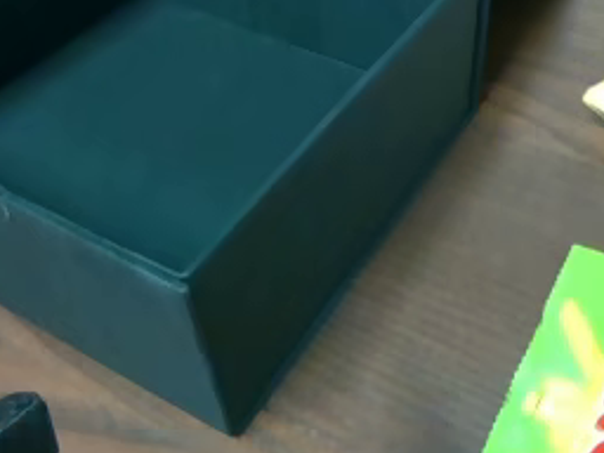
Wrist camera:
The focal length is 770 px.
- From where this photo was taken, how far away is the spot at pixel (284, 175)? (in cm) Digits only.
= 20.4
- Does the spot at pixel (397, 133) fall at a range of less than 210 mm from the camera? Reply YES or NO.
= NO
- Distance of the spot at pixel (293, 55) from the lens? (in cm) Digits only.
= 36.7
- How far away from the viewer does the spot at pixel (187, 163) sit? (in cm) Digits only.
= 32.6
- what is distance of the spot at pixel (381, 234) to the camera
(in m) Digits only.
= 0.291
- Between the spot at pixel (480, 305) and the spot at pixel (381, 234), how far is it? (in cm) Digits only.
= 4.7
